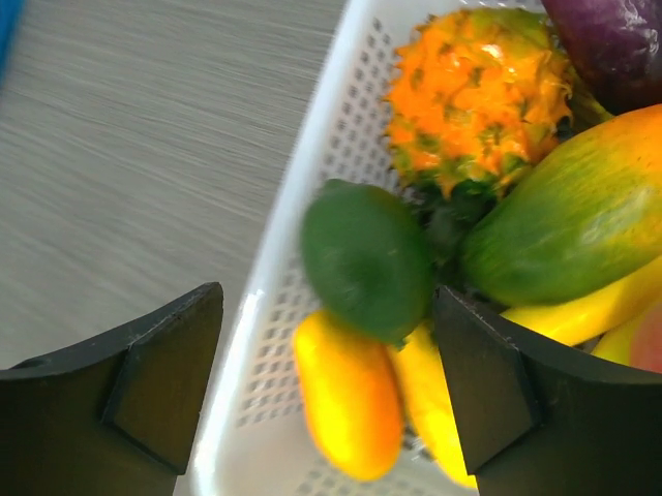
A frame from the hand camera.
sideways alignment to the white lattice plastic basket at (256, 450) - left 1.7 in
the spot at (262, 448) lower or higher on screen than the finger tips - lower
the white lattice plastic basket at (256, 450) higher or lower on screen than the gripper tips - lower
